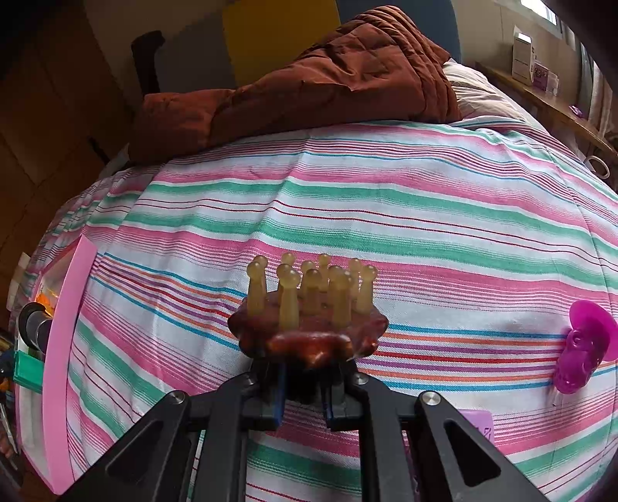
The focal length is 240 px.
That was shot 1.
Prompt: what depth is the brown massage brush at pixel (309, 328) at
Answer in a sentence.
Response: The camera is 7.5 centimeters from the brown massage brush at pixel (309, 328).

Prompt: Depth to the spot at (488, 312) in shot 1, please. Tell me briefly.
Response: 10.5 centimeters or so.

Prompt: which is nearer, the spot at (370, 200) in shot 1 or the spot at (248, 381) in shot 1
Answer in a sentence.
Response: The spot at (248, 381) in shot 1 is in front.

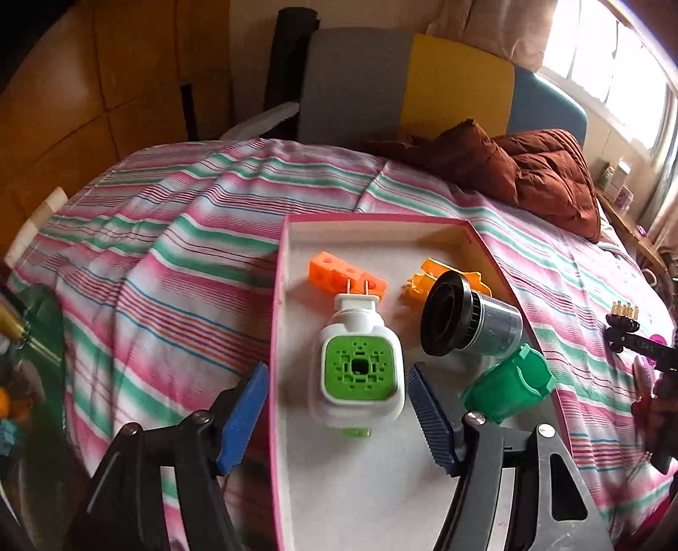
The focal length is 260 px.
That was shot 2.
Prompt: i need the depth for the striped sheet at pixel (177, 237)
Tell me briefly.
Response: Depth: 24.5 centimeters.

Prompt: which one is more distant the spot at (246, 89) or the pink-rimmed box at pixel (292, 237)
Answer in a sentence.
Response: The spot at (246, 89) lies farther out.

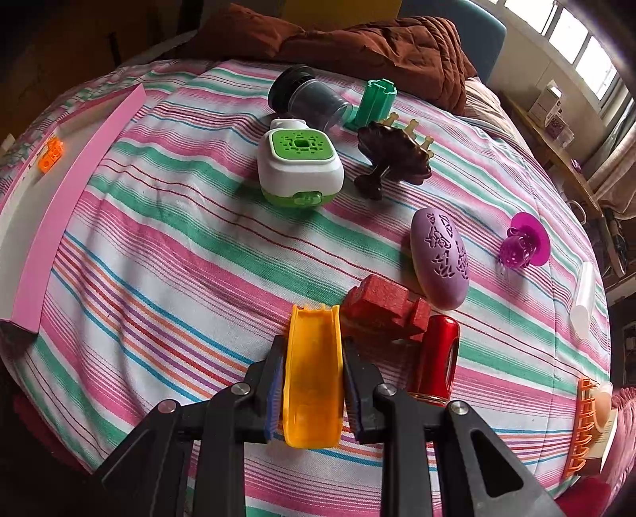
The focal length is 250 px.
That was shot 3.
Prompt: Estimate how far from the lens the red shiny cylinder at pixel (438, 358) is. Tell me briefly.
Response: About 11.1 centimeters.

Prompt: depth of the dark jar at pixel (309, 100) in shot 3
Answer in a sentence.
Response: It's 17.1 centimeters away.

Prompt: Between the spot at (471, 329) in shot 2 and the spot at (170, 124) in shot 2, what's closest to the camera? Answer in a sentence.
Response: That's the spot at (471, 329) in shot 2.

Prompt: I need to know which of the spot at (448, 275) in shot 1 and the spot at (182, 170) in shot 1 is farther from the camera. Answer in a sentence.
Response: The farther one is the spot at (182, 170) in shot 1.

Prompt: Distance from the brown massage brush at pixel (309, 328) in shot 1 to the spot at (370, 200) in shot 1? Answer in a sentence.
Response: That's roughly 12.1 centimeters.

